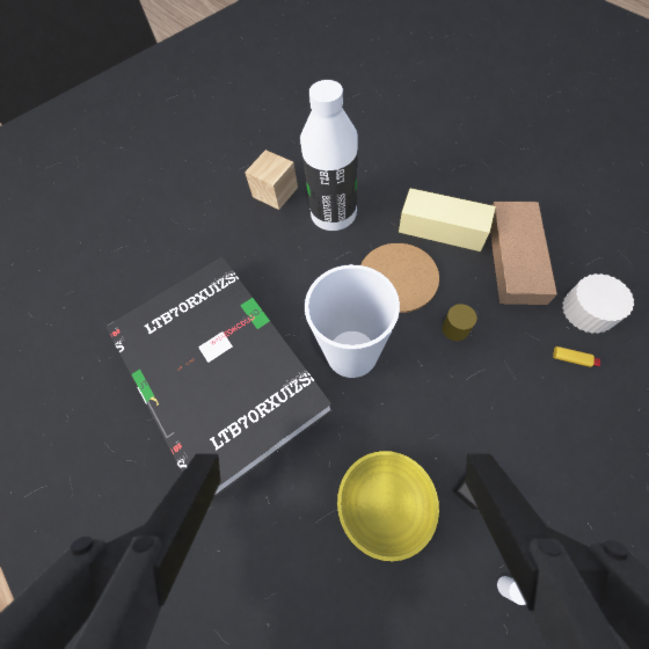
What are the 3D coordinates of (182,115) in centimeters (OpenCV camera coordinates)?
(-21.2, -31.3, 60.7)

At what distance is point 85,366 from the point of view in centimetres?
44.3

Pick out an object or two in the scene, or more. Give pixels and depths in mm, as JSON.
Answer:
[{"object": "coaster", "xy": [406, 272], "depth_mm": 462}, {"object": "cup", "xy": [351, 316], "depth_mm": 412}, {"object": "cylinder", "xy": [459, 322], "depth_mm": 404}, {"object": "bowl", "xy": [388, 505], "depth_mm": 362}, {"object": "bottle", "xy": [329, 158], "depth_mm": 398}, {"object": "book", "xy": [217, 373], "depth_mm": 398}]

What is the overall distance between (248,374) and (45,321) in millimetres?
265

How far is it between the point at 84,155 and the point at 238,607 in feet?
1.98

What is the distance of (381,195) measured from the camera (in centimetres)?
51.8

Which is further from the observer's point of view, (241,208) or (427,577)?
(241,208)

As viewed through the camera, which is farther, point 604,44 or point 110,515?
point 604,44

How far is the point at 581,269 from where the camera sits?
1.490 ft

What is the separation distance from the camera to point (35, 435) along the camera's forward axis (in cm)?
41.4

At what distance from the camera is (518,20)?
652 mm

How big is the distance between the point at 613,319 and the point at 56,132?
0.77 meters

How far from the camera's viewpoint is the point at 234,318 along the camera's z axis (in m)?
0.42

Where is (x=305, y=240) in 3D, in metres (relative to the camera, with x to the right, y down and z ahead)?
(-0.023, -0.102, 0.496)

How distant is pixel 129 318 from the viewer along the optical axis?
0.43m

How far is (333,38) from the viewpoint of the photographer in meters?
0.66

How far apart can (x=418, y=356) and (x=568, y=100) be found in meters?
0.45

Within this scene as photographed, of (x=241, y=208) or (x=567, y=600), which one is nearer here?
(x=567, y=600)
